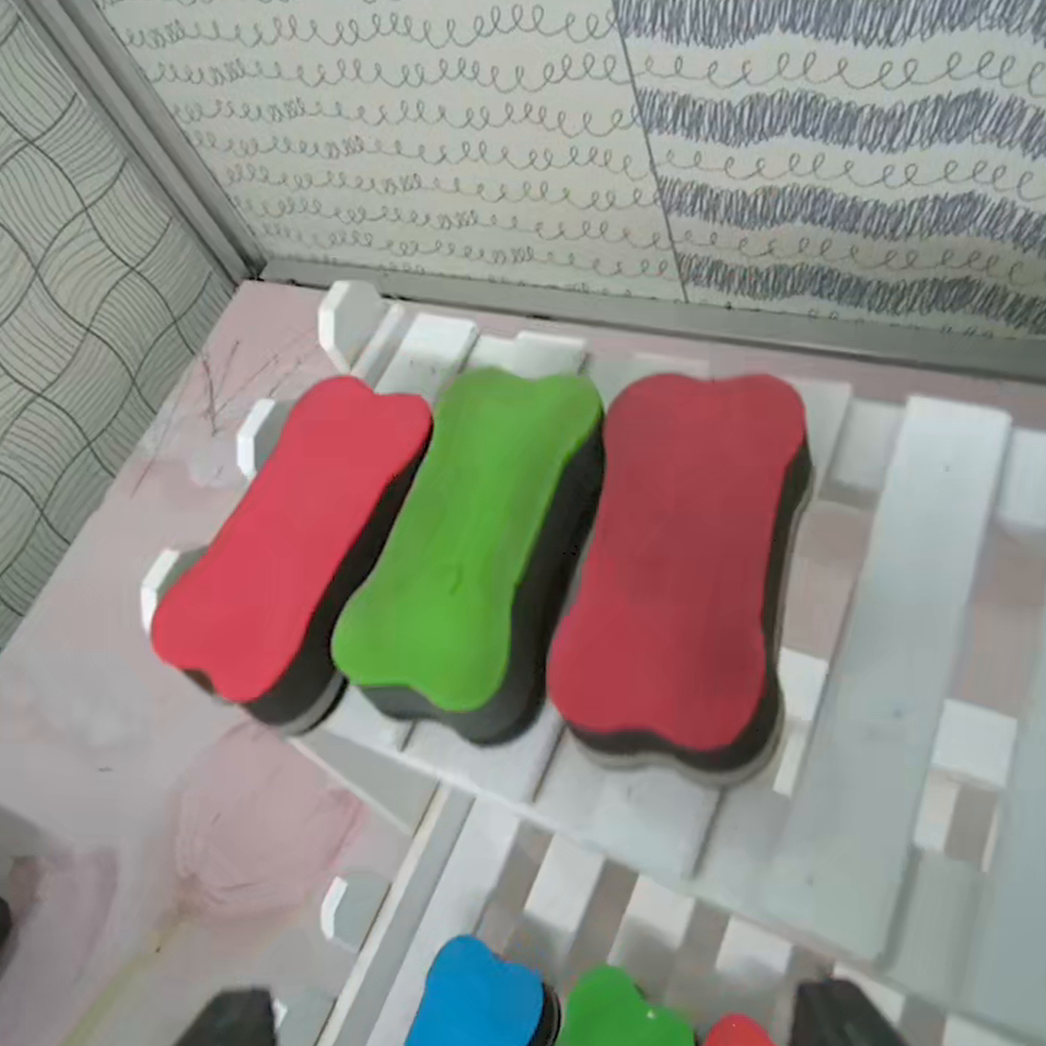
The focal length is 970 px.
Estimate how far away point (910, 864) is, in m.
0.156
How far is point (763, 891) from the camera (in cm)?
15.9
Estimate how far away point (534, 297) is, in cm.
67.6
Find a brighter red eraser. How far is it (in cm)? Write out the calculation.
Location: (240, 624)
Opposite edges: (229, 699), (346, 376)
Size in the image = √((346 − 229)² + (699 − 376)²) = 344 px
Real size ≈ 7.3 cm
Distance = focal length × real size ÷ size in the image = 970 × 7.3 ÷ 344 = 20.6 cm
